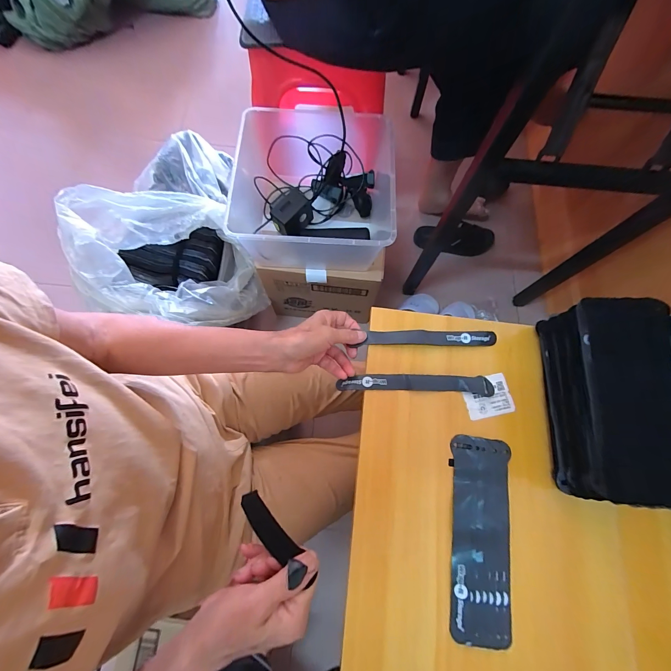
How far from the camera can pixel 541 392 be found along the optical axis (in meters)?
0.386

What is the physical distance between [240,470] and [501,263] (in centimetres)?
98.7

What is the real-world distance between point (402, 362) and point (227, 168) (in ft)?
2.211

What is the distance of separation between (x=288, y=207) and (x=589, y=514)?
660 millimetres

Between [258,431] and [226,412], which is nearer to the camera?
[226,412]

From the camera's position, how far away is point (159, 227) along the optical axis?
0.630 meters

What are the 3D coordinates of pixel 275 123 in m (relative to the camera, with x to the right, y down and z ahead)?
(-0.121, -0.430, 0.622)

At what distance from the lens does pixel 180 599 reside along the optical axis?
0.336 m

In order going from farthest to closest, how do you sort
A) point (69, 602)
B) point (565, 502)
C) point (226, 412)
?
point (226, 412) > point (565, 502) > point (69, 602)

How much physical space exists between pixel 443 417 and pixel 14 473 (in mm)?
374

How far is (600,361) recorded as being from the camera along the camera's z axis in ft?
1.063

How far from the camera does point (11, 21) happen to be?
1.211 m

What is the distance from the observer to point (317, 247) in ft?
1.790

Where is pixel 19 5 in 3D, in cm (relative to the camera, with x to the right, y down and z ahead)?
(-121.5, -126.8, 117.8)

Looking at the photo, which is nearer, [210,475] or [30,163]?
[210,475]

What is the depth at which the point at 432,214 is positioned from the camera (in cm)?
105.1

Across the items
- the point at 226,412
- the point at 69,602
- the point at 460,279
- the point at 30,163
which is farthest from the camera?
the point at 30,163

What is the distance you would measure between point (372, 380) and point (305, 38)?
65.2cm

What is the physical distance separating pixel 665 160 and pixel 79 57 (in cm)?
212.7

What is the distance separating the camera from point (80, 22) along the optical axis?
3.985ft

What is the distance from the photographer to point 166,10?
130.9 cm

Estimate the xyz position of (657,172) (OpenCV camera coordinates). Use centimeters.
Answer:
(50.3, -25.5, 47.9)

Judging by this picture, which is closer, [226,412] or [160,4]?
[226,412]
